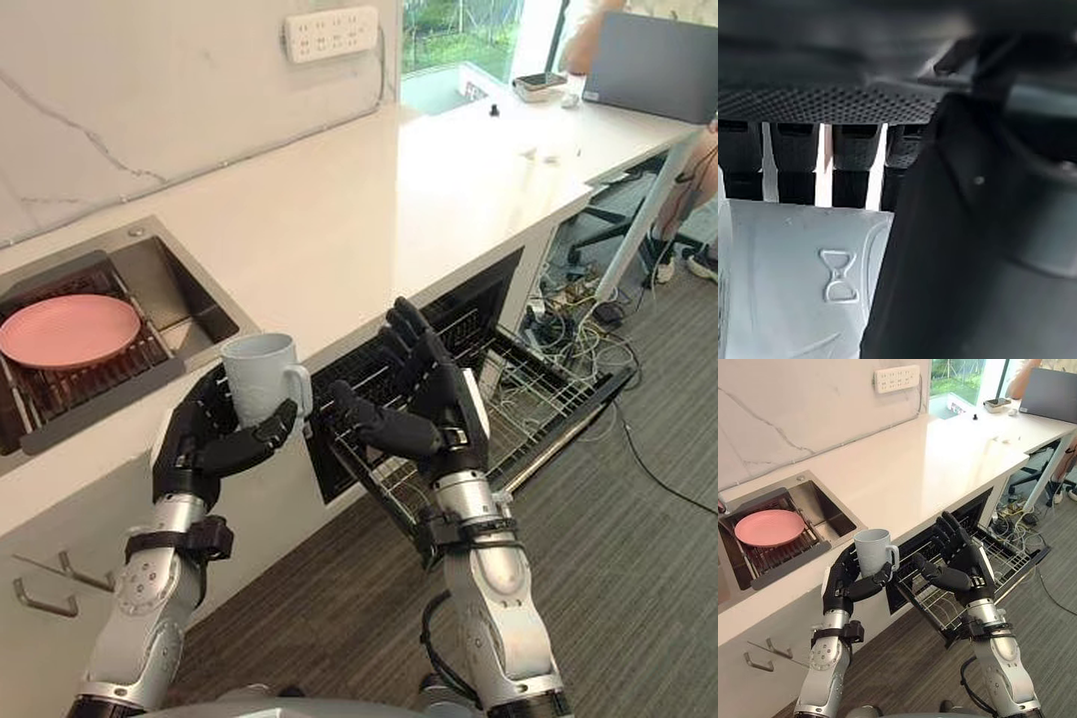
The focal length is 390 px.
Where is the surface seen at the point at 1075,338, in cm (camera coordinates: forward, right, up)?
(4.8, 2.1, -1.9)

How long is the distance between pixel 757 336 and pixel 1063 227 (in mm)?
80

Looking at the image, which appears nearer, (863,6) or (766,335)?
(863,6)

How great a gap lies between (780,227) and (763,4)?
7.5cm

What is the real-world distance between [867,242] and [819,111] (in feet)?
0.139

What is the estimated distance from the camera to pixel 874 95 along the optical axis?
8.2 centimetres

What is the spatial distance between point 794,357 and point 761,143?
0.072 metres

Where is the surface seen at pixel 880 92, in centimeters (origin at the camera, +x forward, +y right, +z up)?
(8.0, -0.3, 1.7)

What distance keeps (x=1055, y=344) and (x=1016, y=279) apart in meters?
0.011

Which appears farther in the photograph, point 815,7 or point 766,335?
point 766,335

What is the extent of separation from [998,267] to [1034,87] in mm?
20

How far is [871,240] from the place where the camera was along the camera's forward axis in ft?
0.373

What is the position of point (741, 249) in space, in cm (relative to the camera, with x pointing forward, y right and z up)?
(10.1, -4.3, -1.9)

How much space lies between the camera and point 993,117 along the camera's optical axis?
48 mm

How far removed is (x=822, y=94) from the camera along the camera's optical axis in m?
0.082

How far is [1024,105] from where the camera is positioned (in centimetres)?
4.8

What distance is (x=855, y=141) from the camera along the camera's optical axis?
0.125 m

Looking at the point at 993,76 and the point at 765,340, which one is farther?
the point at 765,340

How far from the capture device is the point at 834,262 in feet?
0.348

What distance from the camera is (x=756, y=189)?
0.139 metres

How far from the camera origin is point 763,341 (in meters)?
0.092
